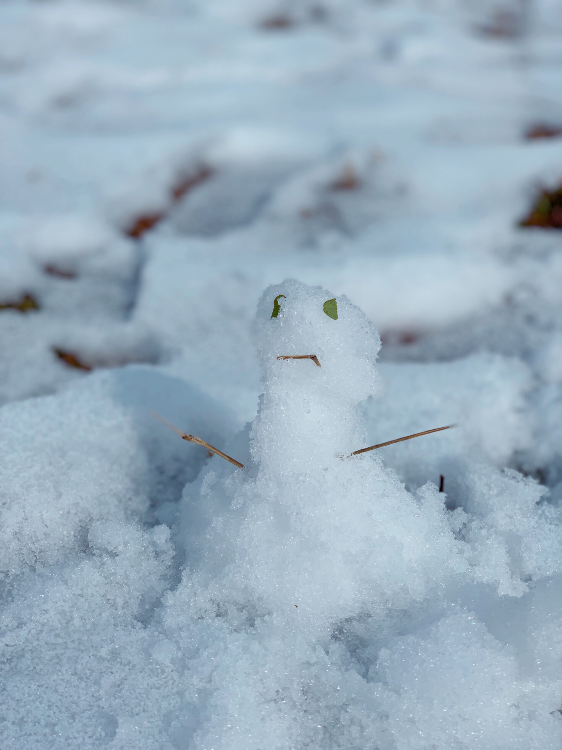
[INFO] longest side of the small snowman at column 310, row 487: 13.8 cm.
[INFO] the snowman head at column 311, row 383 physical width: 4.4 cm.
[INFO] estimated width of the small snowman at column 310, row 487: 9.7 cm.
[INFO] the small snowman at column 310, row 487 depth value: 29.7 cm.
